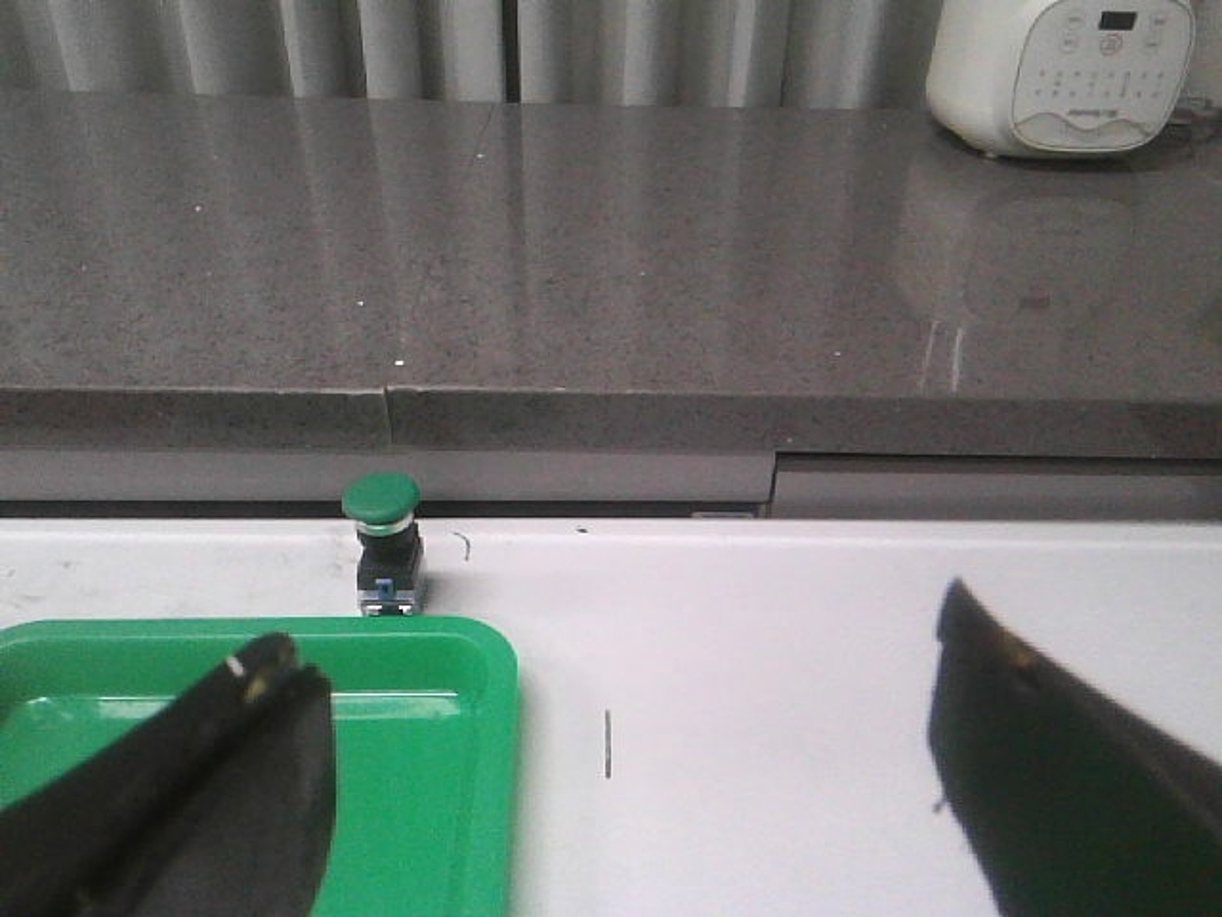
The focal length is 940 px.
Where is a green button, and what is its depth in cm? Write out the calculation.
Pixel: (384, 541)
Endpoints: (360, 546), (421, 542)
Span in the image = sqrt((421 - 360)^2 + (546 - 542)^2) = 61 px
True span ≈ 3.2 cm
Distance = focal length * true span / span in the image = 940 * 3.2 / 61 = 49.3 cm
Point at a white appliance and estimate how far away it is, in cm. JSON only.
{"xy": [1070, 73], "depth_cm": 82.4}
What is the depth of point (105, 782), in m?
0.08
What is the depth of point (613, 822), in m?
0.41
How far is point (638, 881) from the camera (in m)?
0.38
